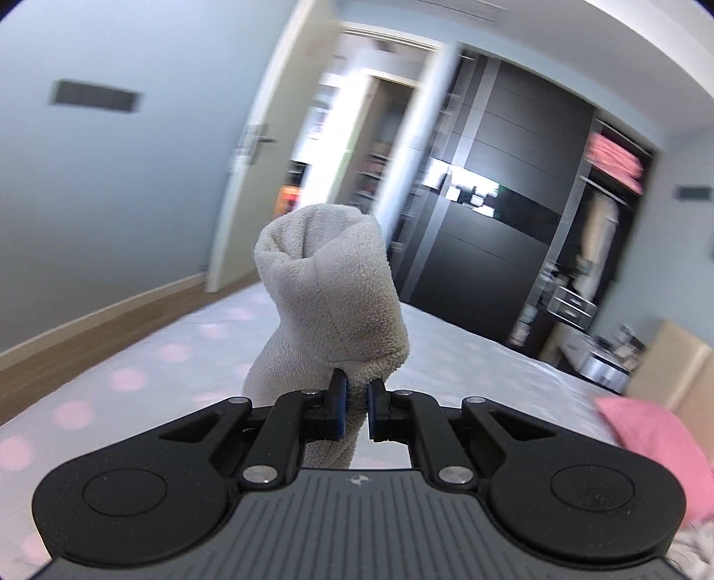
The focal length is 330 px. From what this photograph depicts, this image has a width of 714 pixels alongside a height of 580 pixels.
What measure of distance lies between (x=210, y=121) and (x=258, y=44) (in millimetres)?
495

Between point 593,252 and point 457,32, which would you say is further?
point 593,252

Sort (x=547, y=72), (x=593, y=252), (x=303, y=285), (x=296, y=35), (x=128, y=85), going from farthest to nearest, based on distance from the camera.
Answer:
1. (x=593, y=252)
2. (x=547, y=72)
3. (x=296, y=35)
4. (x=128, y=85)
5. (x=303, y=285)

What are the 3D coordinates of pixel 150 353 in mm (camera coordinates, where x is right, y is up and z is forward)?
(-471, -124, 637)

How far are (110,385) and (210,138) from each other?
1.377 m

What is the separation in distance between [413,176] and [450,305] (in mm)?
986

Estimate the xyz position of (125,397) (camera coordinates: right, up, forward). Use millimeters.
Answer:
(-442, -187, 492)

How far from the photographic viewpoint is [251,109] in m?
1.566

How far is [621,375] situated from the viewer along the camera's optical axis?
146.2cm

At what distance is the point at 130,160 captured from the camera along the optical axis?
1.059 m

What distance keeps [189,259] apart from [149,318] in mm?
424

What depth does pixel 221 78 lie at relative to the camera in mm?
1258

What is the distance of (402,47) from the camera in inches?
102.07

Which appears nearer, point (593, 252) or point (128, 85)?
point (128, 85)

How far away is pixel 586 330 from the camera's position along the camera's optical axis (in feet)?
7.378

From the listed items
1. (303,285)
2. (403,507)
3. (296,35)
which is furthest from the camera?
(296,35)

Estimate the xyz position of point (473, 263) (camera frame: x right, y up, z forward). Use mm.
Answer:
(826, 252, 2303)

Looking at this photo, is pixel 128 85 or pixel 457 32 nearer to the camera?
pixel 128 85

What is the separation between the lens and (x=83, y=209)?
932mm

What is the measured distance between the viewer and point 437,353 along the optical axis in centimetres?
118.2

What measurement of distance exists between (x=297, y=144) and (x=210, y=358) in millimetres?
1988

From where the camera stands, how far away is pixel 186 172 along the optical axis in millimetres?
1398

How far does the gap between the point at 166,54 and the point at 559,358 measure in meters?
2.762
